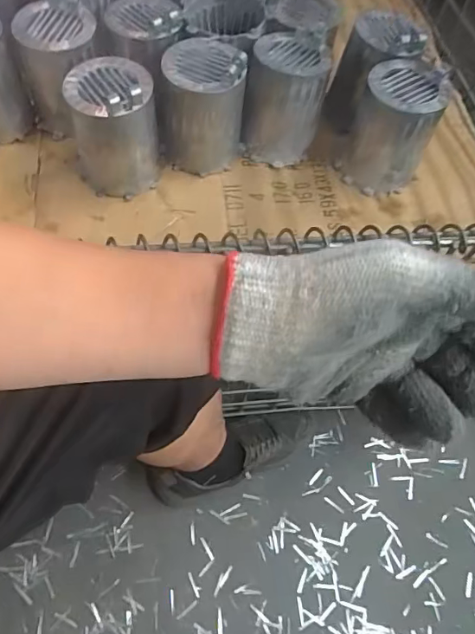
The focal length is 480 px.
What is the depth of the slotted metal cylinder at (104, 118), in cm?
52.3
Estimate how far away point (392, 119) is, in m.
0.496
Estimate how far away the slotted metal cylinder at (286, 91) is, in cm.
56.2
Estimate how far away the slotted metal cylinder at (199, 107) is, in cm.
53.8
